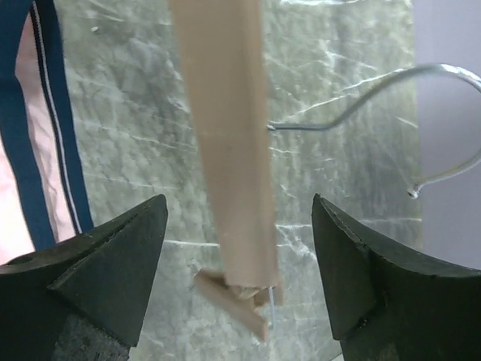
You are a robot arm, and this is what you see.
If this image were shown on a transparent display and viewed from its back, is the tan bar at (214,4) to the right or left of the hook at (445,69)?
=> Right
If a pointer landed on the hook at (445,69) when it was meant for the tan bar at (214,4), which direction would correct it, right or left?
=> Left
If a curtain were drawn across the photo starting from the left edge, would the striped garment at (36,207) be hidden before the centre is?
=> Yes
